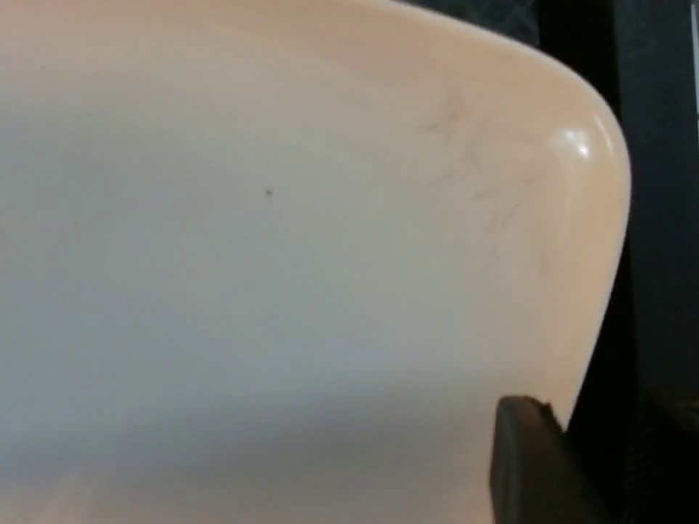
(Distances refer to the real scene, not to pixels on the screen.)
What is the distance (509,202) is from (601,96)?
0.150 ft

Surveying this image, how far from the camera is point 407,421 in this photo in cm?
21.3

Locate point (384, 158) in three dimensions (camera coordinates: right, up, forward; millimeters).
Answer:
(11, 34, 218)

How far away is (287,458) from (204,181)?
98mm

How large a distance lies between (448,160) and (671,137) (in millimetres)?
69

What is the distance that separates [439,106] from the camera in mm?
211

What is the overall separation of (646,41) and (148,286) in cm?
17.9

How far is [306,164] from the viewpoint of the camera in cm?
22.0

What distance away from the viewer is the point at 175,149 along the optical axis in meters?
0.22

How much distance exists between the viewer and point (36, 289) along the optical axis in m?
0.23

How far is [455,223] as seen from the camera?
0.708ft

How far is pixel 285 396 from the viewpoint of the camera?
0.23m

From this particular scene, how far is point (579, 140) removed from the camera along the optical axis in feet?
0.67

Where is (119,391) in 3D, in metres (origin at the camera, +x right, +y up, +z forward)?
(-0.081, -0.045, 0.231)

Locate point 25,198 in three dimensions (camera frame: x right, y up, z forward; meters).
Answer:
(-0.110, 0.022, 0.225)

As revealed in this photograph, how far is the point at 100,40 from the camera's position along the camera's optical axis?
217 mm

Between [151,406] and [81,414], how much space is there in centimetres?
2.5
